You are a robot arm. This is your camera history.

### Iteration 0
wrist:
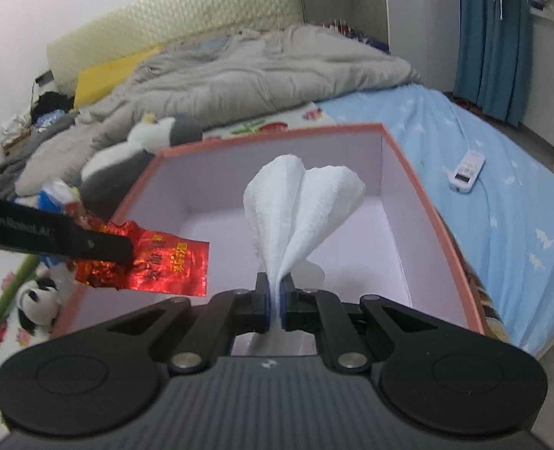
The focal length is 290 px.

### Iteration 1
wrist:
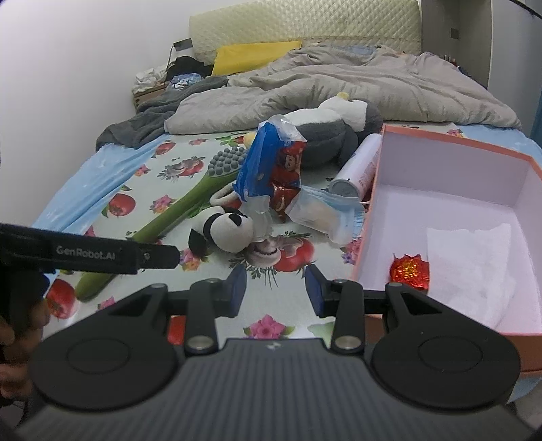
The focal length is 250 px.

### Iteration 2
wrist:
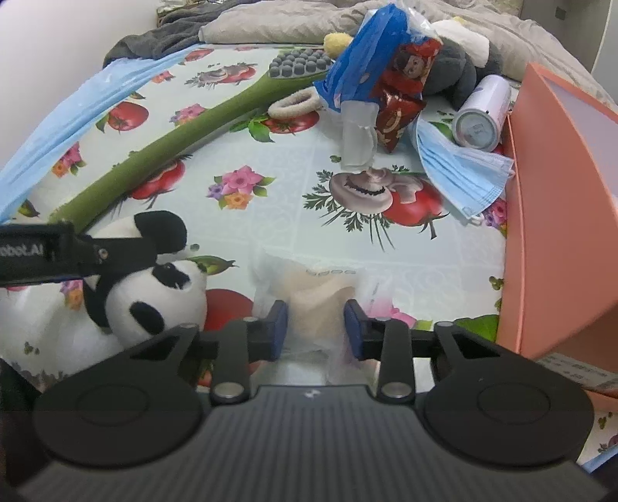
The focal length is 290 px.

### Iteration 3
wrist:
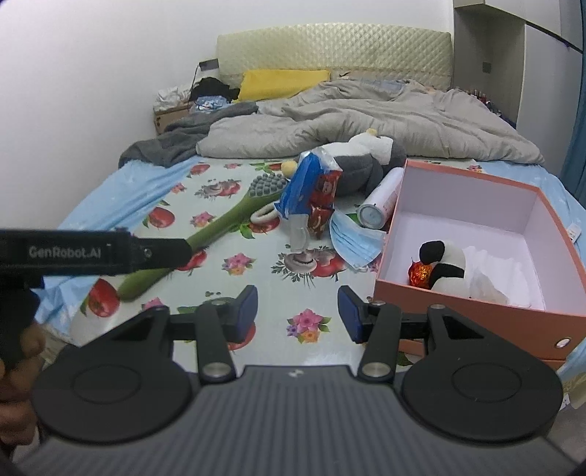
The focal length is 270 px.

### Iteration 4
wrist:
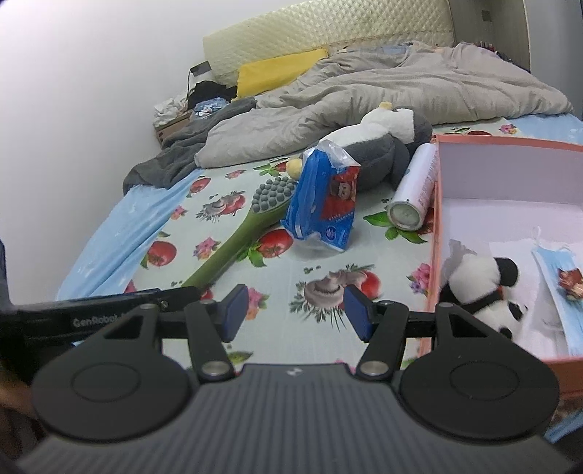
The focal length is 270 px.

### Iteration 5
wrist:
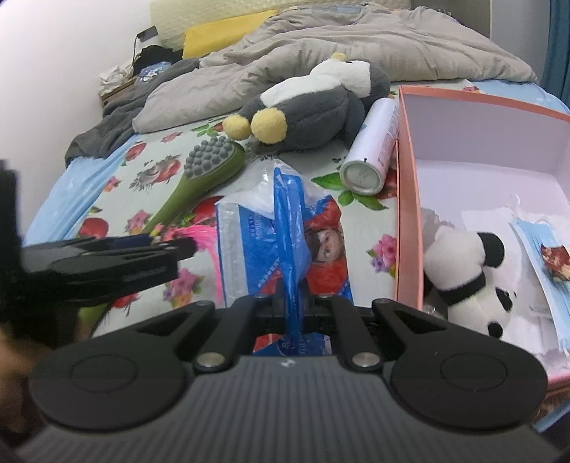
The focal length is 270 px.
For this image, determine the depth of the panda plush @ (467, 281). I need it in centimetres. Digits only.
17.0
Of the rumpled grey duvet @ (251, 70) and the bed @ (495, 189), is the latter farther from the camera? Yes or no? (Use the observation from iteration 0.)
no
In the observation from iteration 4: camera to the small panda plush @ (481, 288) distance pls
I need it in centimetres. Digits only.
21.4
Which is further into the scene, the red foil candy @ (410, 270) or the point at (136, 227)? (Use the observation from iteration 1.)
point at (136, 227)
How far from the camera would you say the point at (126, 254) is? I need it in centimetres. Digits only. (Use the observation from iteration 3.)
10.8
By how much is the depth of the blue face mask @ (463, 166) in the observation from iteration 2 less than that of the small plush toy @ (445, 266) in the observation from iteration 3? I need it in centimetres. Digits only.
6.0
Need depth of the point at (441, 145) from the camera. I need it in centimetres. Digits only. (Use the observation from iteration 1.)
34.3
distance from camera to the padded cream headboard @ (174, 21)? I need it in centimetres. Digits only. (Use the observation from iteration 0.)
139.2
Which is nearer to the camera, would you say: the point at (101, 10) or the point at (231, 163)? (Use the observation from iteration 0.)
point at (231, 163)
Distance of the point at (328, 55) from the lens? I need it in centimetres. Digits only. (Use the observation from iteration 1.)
88.1
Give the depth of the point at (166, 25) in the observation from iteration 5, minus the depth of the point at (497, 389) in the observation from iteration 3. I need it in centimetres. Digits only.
130.9
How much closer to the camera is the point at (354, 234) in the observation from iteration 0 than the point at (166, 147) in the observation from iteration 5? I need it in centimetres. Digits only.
18.0
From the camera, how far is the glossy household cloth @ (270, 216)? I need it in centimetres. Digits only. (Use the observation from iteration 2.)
23.0
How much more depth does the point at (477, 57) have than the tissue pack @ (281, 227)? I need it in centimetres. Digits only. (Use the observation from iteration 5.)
35.3
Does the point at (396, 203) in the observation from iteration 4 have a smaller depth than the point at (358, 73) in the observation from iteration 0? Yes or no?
yes
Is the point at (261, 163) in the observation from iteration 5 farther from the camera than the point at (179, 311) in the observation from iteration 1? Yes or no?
yes
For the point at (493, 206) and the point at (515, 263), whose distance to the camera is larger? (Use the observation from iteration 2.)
point at (493, 206)
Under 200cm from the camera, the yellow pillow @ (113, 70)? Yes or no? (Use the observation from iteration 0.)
yes
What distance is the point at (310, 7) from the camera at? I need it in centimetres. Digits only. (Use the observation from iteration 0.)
153.9
